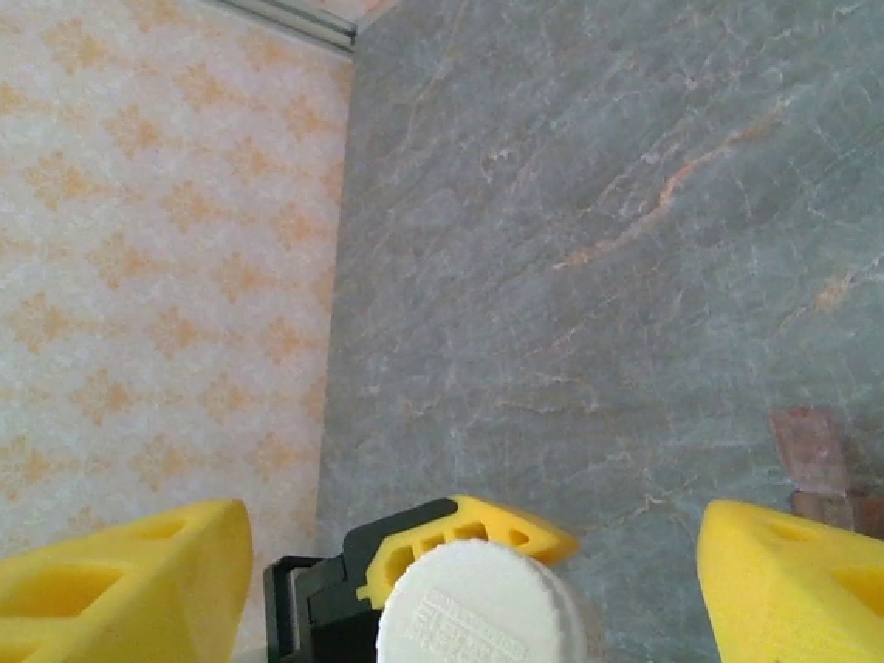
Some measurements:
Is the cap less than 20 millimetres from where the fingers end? No
